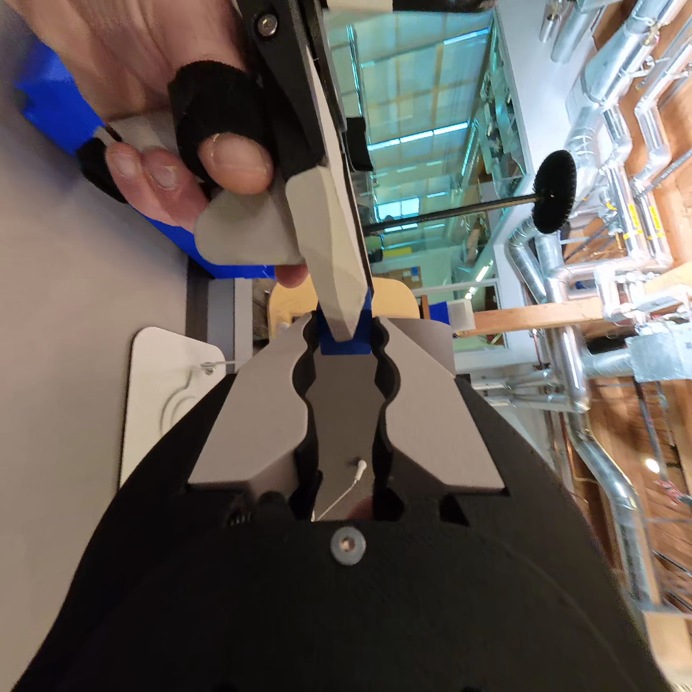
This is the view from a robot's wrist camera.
Operator: Judge whether point [447, 47] lies more than 3 m away from the camera.
Robot: Yes
Operator: Ranking point [636, 448] and point [440, 548] by distance from the camera, which comes out farther? Answer in a sentence.
Robot: Comparing how far point [636, 448] and point [440, 548] are from the camera, the farther is point [636, 448].
Operator: Please determine how far apart point [636, 448] and point [269, 238] are. Answer in a sentence.
Robot: The straight-line distance between point [636, 448] and point [269, 238] is 4.59 m.
Operator: closer to camera: point [269, 238] or point [643, 366]? Answer in a sentence.
Robot: Comparing point [269, 238] with point [643, 366], the nearer to the camera is point [269, 238].
